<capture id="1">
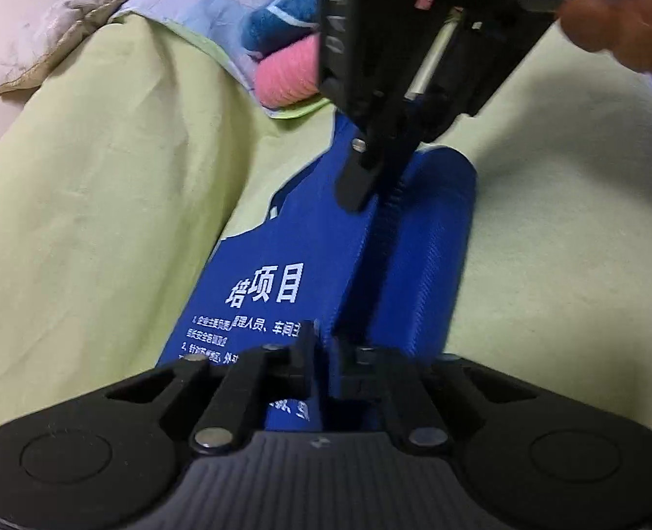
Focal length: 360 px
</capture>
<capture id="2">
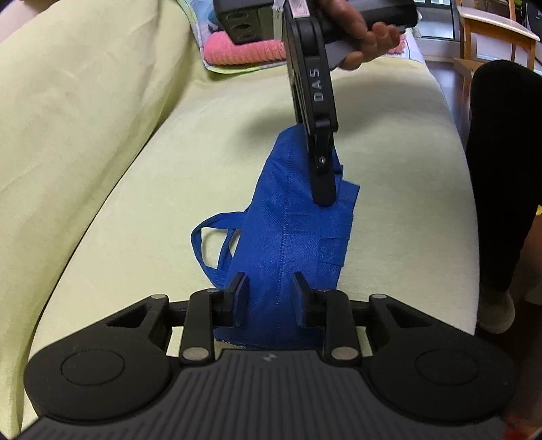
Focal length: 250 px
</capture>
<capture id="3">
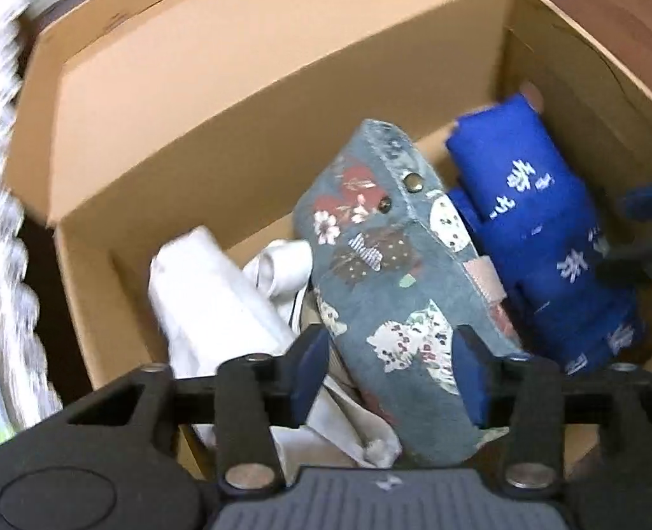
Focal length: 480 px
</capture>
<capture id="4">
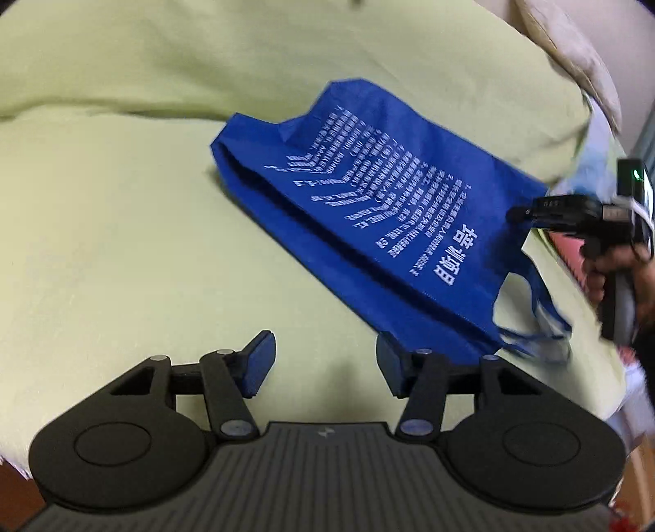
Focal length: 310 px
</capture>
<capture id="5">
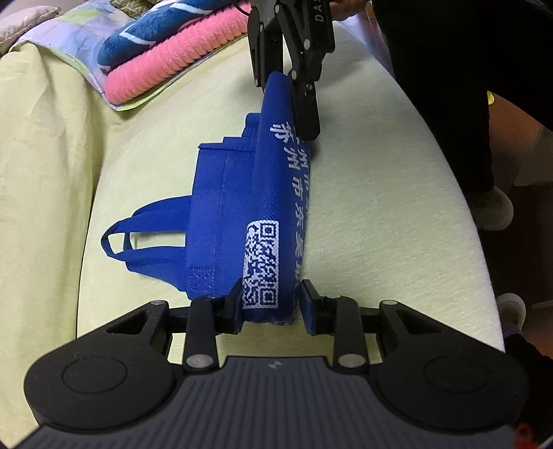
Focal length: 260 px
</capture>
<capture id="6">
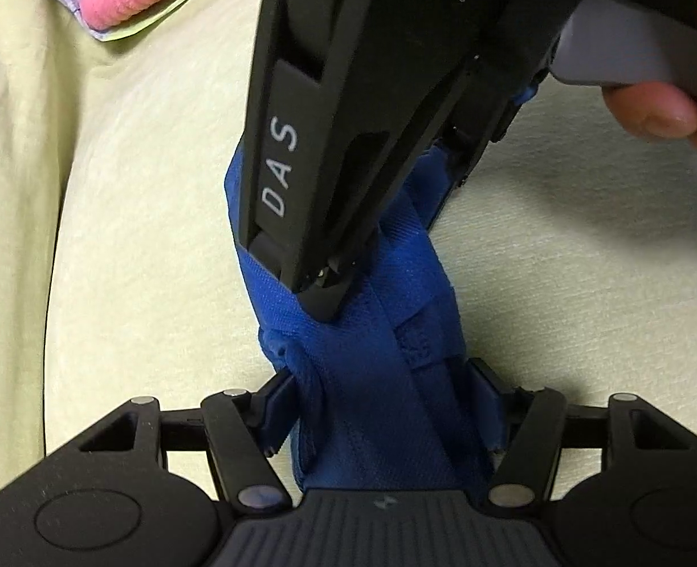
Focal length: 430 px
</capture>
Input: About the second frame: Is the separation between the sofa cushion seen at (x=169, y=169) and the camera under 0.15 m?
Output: No
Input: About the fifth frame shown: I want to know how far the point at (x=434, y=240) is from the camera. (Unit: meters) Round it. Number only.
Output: 0.15
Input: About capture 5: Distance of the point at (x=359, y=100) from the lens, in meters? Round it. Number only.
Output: 0.22
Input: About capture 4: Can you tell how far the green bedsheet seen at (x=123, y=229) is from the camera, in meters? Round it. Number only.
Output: 0.23
